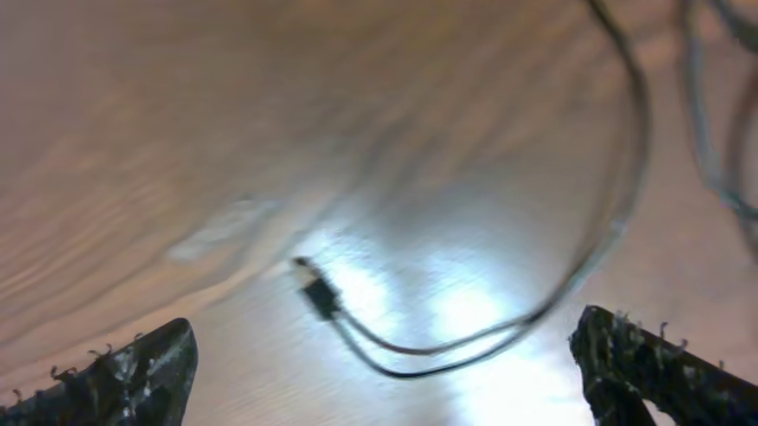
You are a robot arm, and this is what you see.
The distance between the camera and the small plug comes out to 25.9 cm.
The small plug is positioned to the gripper's left.
